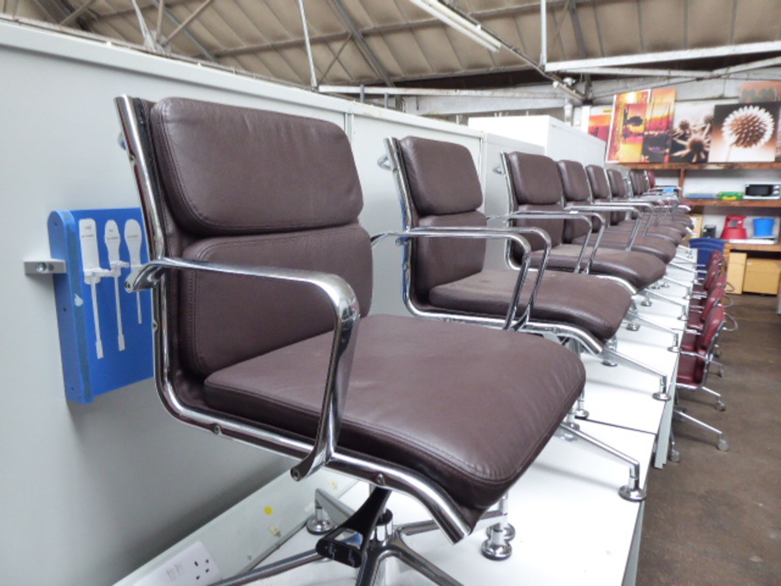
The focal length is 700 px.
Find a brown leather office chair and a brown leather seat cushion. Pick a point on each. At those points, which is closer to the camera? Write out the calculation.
Brown leather office chair: at (489, 290), depth ≈ 176.5 cm
Brown leather seat cushion: at (419, 397), depth ≈ 98.5 cm
Depths: 98.5 < 176.5
Closer: brown leather seat cushion
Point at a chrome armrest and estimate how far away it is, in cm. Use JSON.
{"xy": [338, 344], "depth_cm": 87.4}
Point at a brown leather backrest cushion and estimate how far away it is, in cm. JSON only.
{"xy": [255, 225], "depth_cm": 119.4}
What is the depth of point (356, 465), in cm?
93.8
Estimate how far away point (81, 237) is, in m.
1.148
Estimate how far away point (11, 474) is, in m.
1.115
